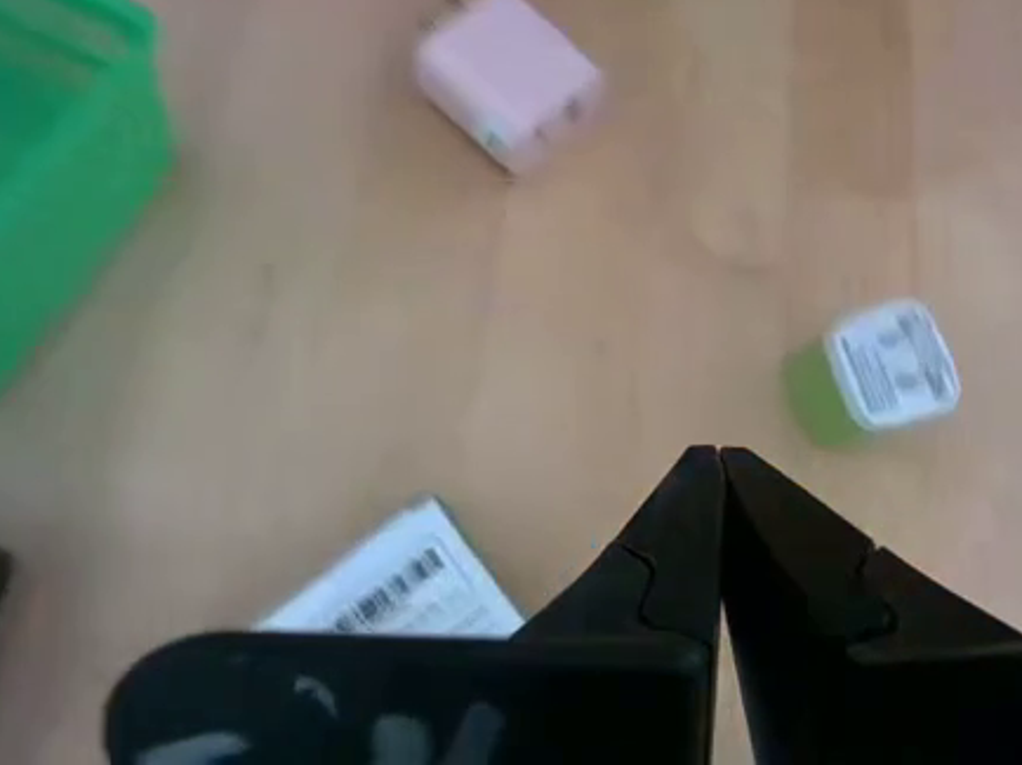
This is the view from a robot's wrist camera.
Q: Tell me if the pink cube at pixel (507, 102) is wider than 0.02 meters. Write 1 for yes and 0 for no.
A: 1
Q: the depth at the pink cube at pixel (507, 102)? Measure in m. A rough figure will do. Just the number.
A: 0.23
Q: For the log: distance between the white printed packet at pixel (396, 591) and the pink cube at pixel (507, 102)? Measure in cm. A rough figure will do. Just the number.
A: 14
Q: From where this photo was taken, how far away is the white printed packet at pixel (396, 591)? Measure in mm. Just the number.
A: 188
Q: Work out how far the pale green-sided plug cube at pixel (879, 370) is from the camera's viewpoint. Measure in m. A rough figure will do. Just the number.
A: 0.21
